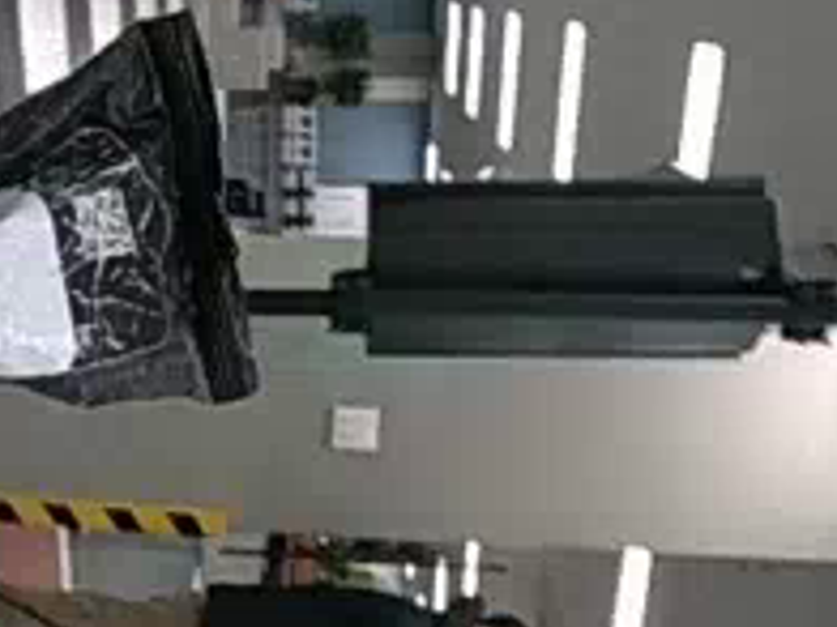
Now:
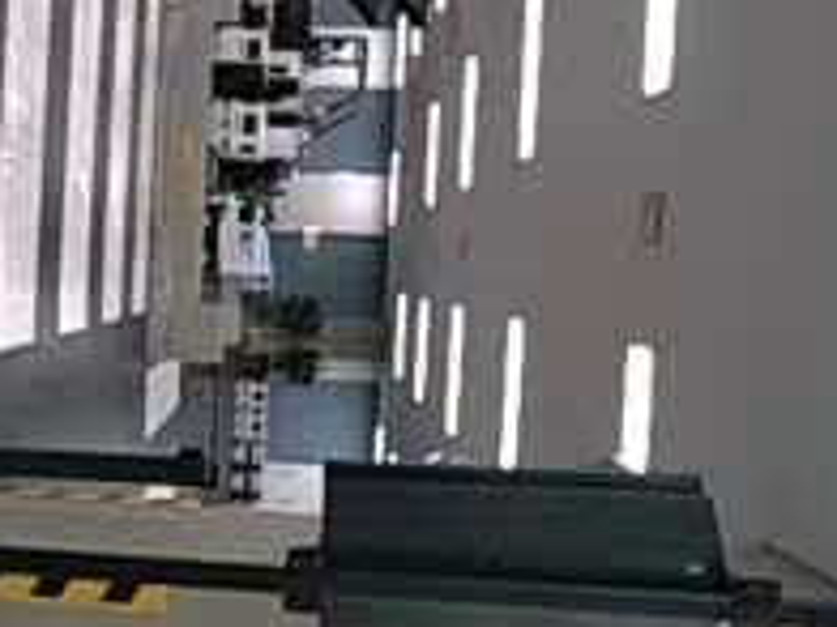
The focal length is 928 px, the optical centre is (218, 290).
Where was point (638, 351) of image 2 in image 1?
[706, 50]
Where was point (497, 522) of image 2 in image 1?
[549, 235]
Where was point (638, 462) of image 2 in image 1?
[698, 168]
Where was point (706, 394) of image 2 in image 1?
[778, 92]
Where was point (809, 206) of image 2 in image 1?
out of view
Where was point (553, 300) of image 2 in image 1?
[618, 0]
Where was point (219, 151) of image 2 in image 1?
out of view
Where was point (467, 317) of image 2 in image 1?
[523, 25]
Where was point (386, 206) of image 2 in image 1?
out of view
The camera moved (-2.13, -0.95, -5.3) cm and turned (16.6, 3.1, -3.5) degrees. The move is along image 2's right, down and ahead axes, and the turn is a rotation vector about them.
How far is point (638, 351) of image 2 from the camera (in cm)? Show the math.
Match in image 1: (706, 50)
Lens distortion: small
Corrected for the turn = (706, 50) rotated by (-16.6, -3.1, 3.5) degrees = (637, 353)
Disparity in y = 353 − 351 = 2 px, too small to triangulate
Depth ≈ 436.3 cm
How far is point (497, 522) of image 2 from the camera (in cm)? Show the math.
Match in image 1: (549, 235)
Lens distortion: small
Corrected for the turn = (549, 235) rotated by (-16.6, -3.1, 3.5) degrees = (496, 526)
Disparity in y = 526 − 522 = 4 px, too small to triangulate
Depth ≈ 168.1 cm
